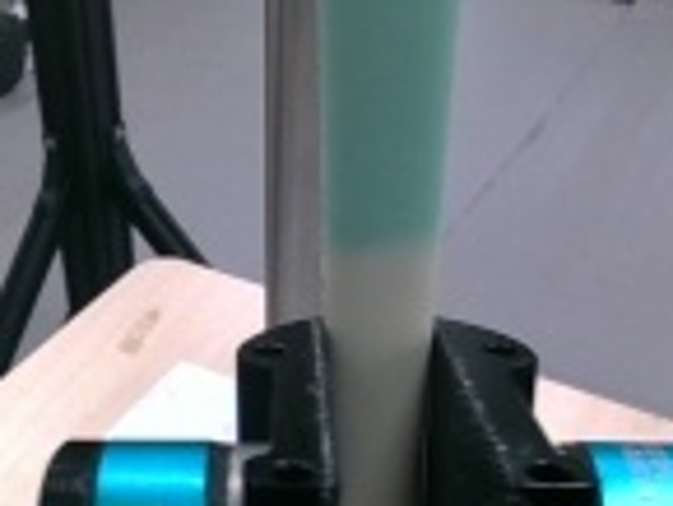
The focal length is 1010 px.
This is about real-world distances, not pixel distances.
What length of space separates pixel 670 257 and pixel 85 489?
1.859 meters

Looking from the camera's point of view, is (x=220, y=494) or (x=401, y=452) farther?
(x=401, y=452)

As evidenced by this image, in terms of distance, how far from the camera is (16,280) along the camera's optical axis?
4.482ft

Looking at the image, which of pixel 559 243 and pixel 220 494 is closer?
pixel 220 494

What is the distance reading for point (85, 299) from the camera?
1453 mm

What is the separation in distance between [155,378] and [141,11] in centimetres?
239.3

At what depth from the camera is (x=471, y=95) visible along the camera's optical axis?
2387 mm

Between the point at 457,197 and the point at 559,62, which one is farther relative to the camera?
the point at 559,62

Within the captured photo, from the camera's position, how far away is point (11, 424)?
507mm

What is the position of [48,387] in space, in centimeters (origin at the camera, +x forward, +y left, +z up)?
(53.2, 15.6, -7.3)

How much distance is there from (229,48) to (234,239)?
894mm

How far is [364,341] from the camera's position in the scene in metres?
0.098

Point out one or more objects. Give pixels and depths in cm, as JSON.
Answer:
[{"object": "blade", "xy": [378, 382], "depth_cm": 9.9}]

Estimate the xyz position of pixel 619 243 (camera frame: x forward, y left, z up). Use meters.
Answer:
(1.866, -0.508, 0.012)

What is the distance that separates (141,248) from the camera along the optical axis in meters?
1.614

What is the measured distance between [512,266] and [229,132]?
73.2 centimetres

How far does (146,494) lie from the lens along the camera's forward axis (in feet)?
0.248

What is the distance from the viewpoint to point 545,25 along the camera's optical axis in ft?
9.144
